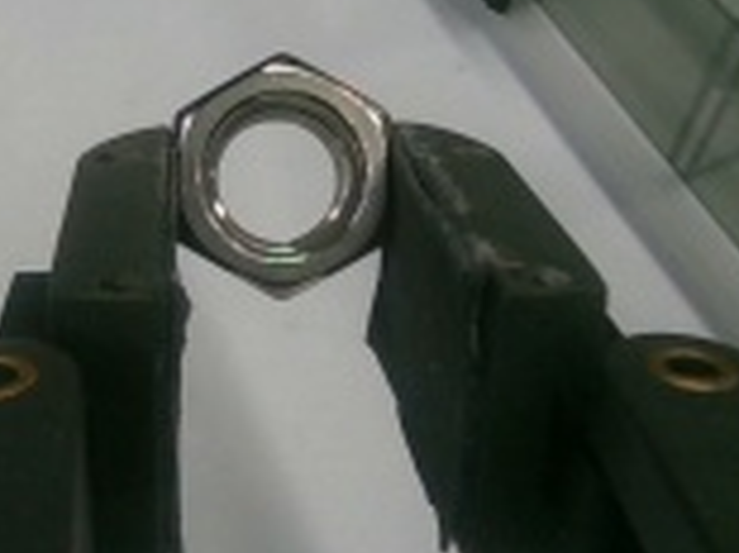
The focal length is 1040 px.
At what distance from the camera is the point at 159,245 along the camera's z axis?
83mm

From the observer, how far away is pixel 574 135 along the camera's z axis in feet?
0.66

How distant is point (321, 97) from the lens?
108 mm

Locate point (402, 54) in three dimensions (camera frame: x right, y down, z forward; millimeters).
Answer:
(6, -44, 208)

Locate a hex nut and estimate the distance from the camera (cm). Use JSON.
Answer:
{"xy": [283, 169], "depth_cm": 19.6}

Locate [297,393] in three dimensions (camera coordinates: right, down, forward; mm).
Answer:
(-13, 20, 176)

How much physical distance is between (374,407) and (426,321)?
0.282 ft

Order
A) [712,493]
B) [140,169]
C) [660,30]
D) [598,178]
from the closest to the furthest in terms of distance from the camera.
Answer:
[712,493] → [140,169] → [660,30] → [598,178]

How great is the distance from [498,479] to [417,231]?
24 mm

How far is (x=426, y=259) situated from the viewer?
0.300 ft

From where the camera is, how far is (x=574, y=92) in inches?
8.04

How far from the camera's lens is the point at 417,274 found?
95 millimetres

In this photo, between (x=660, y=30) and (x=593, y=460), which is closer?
(x=593, y=460)

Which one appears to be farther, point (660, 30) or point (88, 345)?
point (660, 30)

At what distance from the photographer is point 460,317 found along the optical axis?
0.08 meters

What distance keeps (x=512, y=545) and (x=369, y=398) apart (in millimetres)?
91

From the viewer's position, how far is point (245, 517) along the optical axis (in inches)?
6.56

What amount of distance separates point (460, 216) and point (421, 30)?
0.13 meters
